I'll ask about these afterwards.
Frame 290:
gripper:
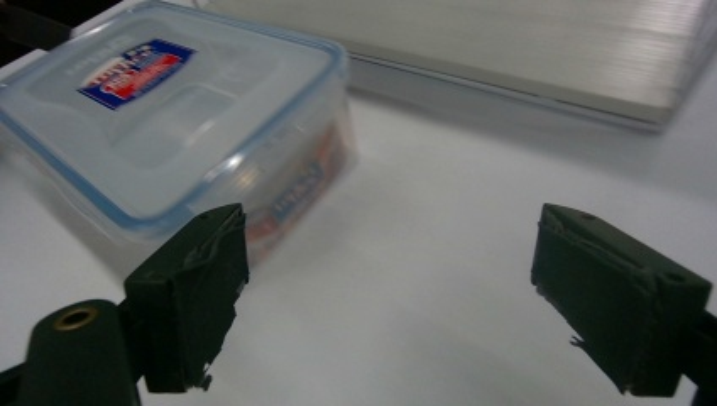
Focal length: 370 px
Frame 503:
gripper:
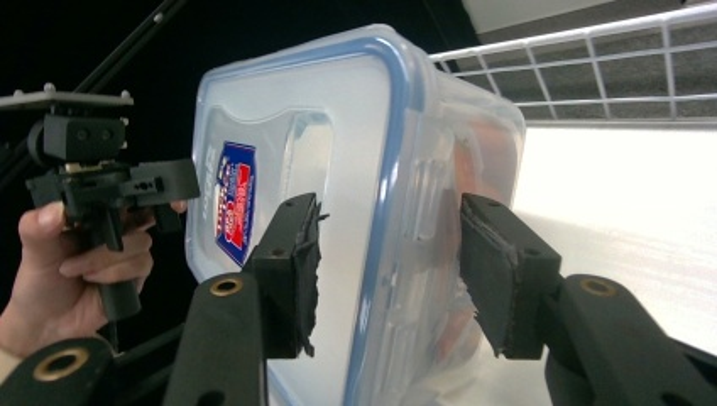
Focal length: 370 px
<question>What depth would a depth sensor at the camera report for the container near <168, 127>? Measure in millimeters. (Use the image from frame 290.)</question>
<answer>166</answer>
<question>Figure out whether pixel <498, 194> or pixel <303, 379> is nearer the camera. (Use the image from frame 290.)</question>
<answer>pixel <303, 379></answer>
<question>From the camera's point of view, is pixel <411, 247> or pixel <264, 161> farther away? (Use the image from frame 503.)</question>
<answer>pixel <264, 161></answer>
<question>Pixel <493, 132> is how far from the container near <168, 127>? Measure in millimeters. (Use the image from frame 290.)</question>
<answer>171</answer>
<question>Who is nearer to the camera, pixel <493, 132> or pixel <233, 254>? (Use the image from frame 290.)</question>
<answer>pixel <233, 254></answer>
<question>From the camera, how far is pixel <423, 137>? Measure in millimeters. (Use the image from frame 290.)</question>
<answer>222</answer>
